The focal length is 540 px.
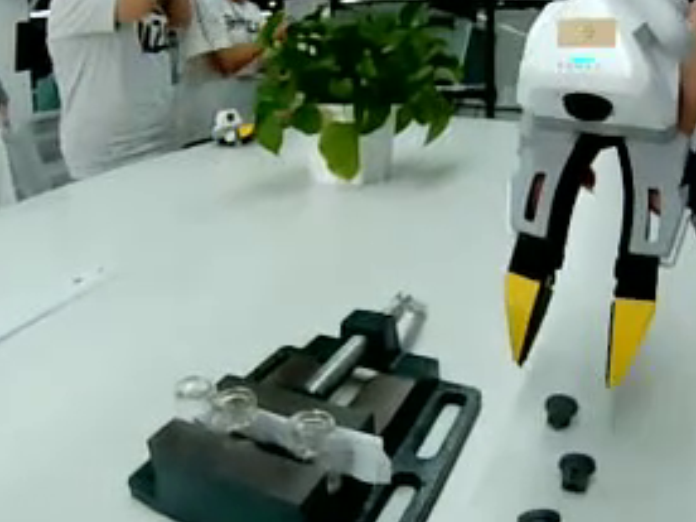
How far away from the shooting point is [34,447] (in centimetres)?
27.2

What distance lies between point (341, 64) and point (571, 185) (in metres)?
0.547

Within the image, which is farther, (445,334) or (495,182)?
(495,182)

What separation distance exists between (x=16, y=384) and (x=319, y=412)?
273mm

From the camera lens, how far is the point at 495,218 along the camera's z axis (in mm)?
677

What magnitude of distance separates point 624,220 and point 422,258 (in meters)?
0.305

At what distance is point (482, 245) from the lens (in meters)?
0.576

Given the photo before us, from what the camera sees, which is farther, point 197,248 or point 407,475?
point 197,248

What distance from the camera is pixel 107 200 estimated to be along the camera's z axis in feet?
2.940

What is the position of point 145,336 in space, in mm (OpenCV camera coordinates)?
(-165, 57, 407)

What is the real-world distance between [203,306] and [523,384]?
0.912ft

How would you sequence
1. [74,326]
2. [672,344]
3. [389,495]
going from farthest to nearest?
[74,326], [672,344], [389,495]

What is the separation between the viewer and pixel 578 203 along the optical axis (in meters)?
0.751

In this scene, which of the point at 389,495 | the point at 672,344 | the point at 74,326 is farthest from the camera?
the point at 74,326

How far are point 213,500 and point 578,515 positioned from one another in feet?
0.553

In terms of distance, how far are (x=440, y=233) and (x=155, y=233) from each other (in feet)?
1.215

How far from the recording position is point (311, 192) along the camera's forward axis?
0.841 m

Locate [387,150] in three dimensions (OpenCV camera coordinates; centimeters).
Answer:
(6.0, -17.8, 84.0)

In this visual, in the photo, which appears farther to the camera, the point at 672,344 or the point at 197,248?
the point at 197,248

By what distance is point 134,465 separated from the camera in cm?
26.0

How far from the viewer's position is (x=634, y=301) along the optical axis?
0.245 m

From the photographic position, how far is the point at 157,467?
21.2cm

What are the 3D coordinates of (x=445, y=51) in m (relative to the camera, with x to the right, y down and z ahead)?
(0.142, -0.323, 0.765)
